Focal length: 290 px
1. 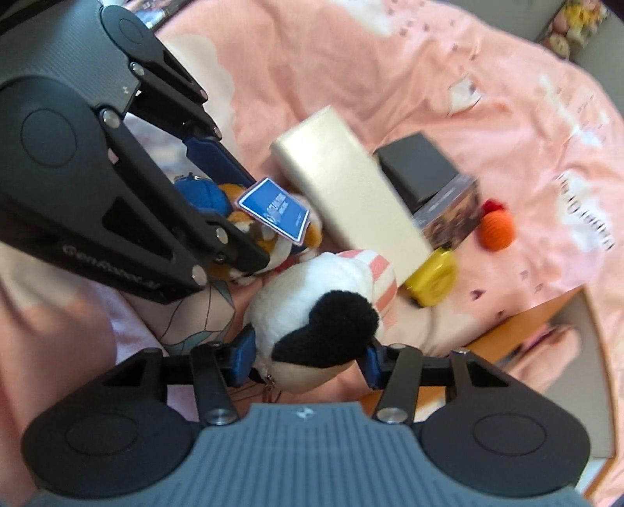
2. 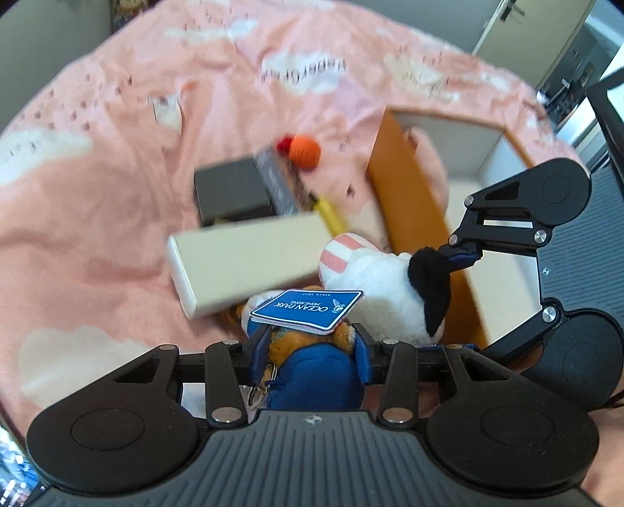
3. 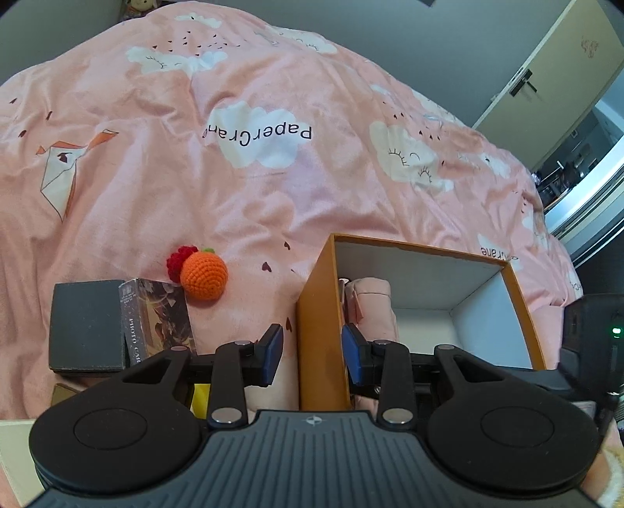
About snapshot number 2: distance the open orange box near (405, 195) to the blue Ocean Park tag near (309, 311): 206 mm
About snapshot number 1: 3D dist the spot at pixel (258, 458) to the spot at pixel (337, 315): 69 mm
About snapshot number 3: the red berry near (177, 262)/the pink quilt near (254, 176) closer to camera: The red berry
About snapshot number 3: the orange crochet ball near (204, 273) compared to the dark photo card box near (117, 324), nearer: The dark photo card box
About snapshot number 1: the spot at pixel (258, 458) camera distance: 43 mm
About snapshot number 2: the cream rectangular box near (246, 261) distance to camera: 213 mm
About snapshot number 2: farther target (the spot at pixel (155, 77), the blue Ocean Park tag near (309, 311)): The spot at pixel (155, 77)
